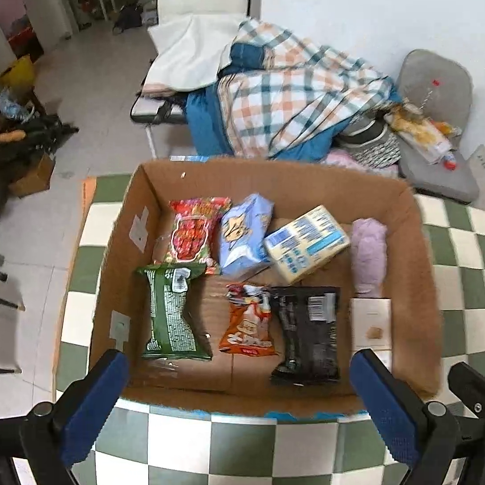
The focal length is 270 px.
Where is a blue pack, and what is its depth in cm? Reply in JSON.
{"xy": [244, 224], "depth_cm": 31.2}
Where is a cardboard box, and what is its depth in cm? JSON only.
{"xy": [37, 180], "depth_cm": 118.4}
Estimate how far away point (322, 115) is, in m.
0.710
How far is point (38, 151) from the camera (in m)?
1.199
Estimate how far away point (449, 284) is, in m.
0.337
